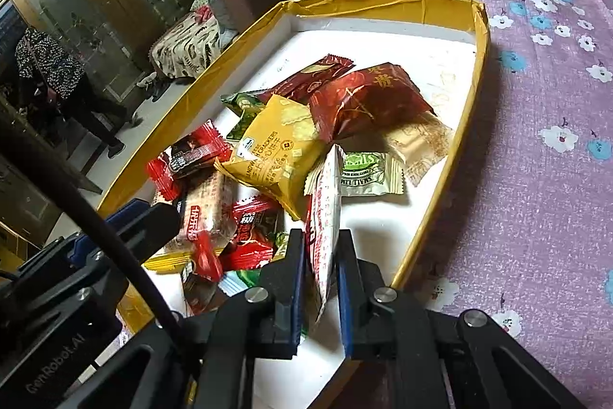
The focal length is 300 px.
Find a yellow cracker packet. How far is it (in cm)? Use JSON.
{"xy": [273, 158], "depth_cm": 16.9}
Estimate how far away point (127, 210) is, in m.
0.143
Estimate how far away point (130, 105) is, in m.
2.454
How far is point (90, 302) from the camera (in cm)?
6.2
